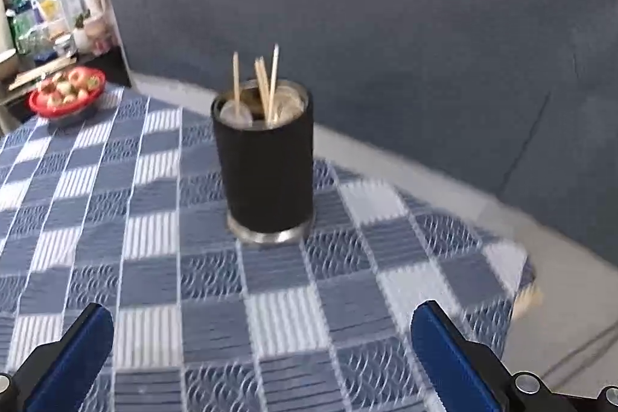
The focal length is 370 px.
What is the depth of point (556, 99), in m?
0.310
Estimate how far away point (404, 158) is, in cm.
52.2
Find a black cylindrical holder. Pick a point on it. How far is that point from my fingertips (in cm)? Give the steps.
Where the fingertips would meet: at (260, 304), depth ≈ 12.9 cm
Black cylindrical holder: at (266, 164), depth ≈ 36.5 cm
Ahead = object depth - fingertip depth = 36.5 - 12.9 = 23.6 cm
Right of the fingertips ≈ 0.8 cm
Down from the fingertips ≈ -7.4 cm
Distance = sqrt(ahead^2 + right^2 + down^2) = sqrt(23.6^2 + 0.8^2 + (-7.4)^2) = 24.7 cm
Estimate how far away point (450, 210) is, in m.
0.499
